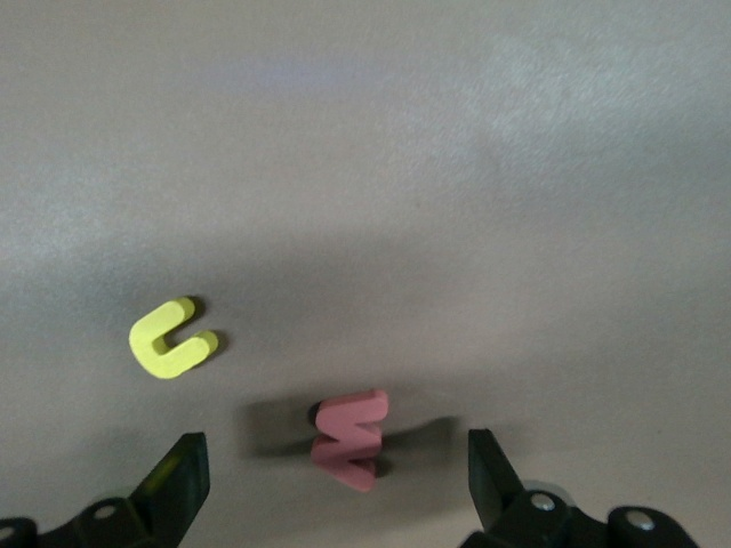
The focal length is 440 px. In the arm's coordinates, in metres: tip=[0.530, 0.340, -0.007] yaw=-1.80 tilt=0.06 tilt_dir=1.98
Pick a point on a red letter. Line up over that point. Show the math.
Red letter: at (351, 437)
Going straight down, the gripper lands at: (338, 436)
Gap right in the picture ≈ 0.005 m
Gap up in the picture ≈ 0.004 m
Picture right, in the arm's axes = (cos(yaw), sin(yaw)) = (cos(-1.80), sin(-1.80)) = (-0.227, -0.974)
Picture up, in the arm's axes = (-sin(yaw), cos(yaw)) = (0.974, -0.227)
Move = gap right * picture right + gap up * picture up = 0.005 * (-0.227, -0.974) + 0.004 * (0.974, -0.227) = (0.003, -0.006) m
Target = tip + move = (0.530, 0.340) + (0.003, -0.006) = (0.533, 0.334) m
Length of the move = sqrt(0.003^2 + (-0.006)^2) = 0.007 m
Already lined up (within 0.02 m)? 0.007 < 0.02, so yes
